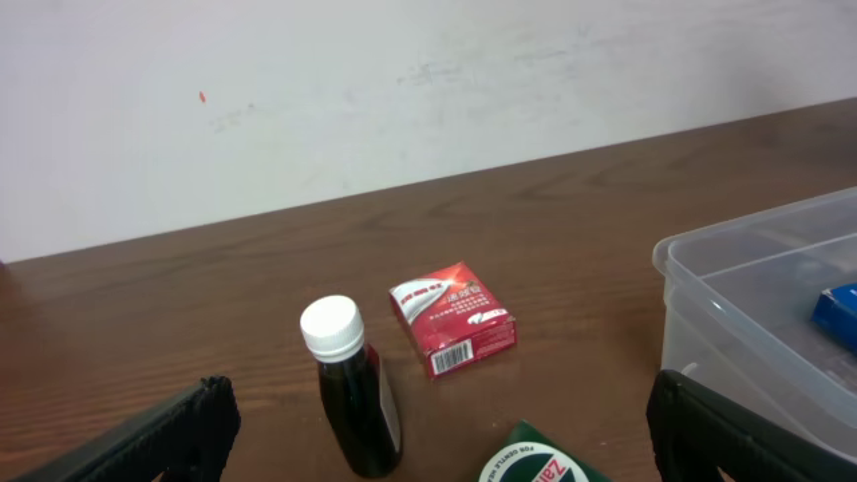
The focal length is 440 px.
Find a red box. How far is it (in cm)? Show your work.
Pixel: (457, 320)
Opposite edges: (411, 334), (493, 299)
Size in pixels = sqrt((493 - 411)**2 + (334 - 299)**2) = 89 px
Real size ~ 6.7 cm
Distance = focal length * real size / size in pixels = 440 * 6.7 / 89 = 33.1 cm
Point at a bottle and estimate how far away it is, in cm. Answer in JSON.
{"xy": [352, 379], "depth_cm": 22.7}
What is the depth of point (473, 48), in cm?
53.8
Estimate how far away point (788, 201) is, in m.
0.44
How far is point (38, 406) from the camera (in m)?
0.35
